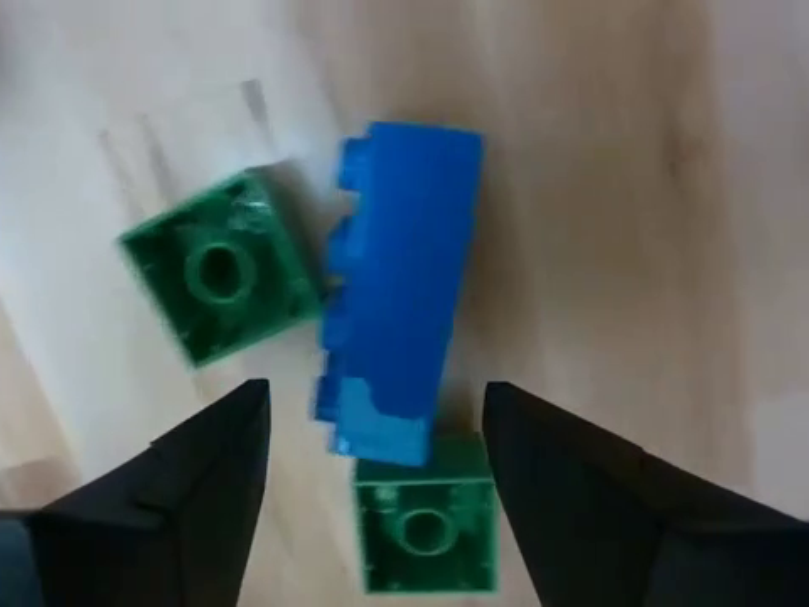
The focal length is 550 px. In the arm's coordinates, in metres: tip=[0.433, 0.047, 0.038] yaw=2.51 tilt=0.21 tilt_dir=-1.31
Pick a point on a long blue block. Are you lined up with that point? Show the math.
Long blue block: at (401, 321)
Going straight down, the gripper lands at: (380, 402)
Offset right in the image ≈ 0.004 m
Offset up in the image ≈ 0.017 m
Image right, in the arm's axes = (cos(yaw), sin(yaw)) = (cos(2.51), sin(2.51)) = (-0.807, 0.590)
Image up, in the arm's axes = (-sin(yaw), cos(yaw)) = (-0.590, -0.807)
Move = offset right × image right + offset up × image up = 0.004 × (-0.807, 0.590) + 0.017 × (-0.590, -0.807) = (-0.013, -0.011) m
Goal = tip + move = (0.433, 0.047) + (-0.013, -0.011) = (0.420, 0.036) m
Distance to move = √((-0.013)² + (-0.011)²) = 0.017 m
Lined up (within 0.02 m)? 0.017 < 0.02, so yes
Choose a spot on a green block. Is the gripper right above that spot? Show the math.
Green block: at (423, 531)
Going straight down, the gripper lands at: (380, 402)
Offset right in the image ≈ 0.010 m
Offset up in the image ≈ -0.040 m
Image right, in the arm's axes = (cos(yaw), sin(yaw)) = (cos(2.51), sin(2.51)) = (-0.807, 0.590)
Image up, in the arm's axes = (-sin(yaw), cos(yaw)) = (-0.590, -0.807)
Move = offset right × image right + offset up × image up = 0.010 × (-0.807, 0.590) + (-0.040) × (-0.590, -0.807) = (0.016, 0.038) m
Goal = tip + move = (0.433, 0.047) + (0.016, 0.038) = (0.449, 0.085) m
Distance to move = √(0.016² + 0.038²) = 0.041 m
Lined up (within 0.02 m)? 0.041 ≥ 0.02, so no
